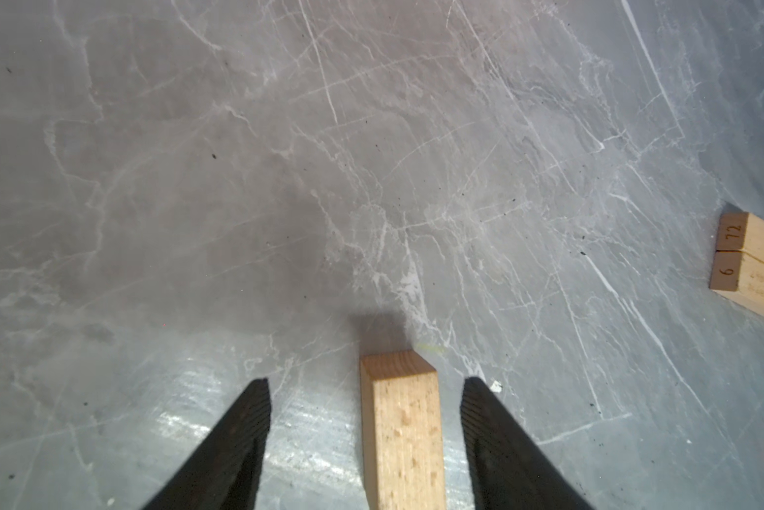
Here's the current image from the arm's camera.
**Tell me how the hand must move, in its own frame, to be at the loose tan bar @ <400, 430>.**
1.5 centimetres to the right, 5.1 centimetres down and 2.3 centimetres forward

